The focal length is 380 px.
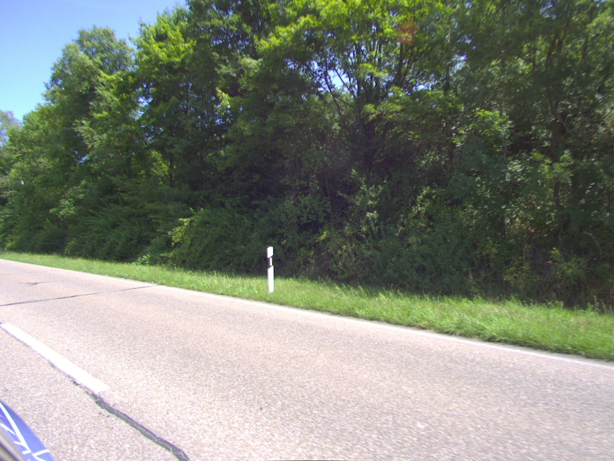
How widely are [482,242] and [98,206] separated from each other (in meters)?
25.3

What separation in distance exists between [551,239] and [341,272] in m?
6.06

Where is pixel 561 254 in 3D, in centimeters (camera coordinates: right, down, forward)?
(569, 52, 847)

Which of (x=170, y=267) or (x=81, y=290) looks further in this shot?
(x=170, y=267)

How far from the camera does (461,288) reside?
9.62 m

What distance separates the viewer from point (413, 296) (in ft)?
34.2

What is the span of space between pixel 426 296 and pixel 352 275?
7.91ft

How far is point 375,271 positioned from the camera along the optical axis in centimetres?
1148

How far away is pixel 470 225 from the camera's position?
1144 cm

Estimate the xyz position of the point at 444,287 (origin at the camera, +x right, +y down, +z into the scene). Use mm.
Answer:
(3629, 1457, 10007)

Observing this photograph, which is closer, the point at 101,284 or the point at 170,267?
the point at 101,284

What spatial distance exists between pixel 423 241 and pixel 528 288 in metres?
3.47

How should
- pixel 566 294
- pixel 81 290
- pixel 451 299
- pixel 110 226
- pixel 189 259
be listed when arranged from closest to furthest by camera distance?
1. pixel 566 294
2. pixel 451 299
3. pixel 81 290
4. pixel 189 259
5. pixel 110 226

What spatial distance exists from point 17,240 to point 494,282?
1682 inches

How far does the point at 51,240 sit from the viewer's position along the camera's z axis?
32.1 m

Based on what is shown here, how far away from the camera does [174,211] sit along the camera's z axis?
19288mm

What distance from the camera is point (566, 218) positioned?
10.6 metres

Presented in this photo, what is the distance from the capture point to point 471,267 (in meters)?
10.0

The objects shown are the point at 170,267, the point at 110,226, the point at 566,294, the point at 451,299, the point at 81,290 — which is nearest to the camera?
the point at 566,294

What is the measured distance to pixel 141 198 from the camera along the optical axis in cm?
2333

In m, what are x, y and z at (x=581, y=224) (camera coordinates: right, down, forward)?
(7.33, -0.15, 10.10)

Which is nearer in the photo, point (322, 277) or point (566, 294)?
point (566, 294)

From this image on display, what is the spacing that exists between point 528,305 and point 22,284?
14.1 meters
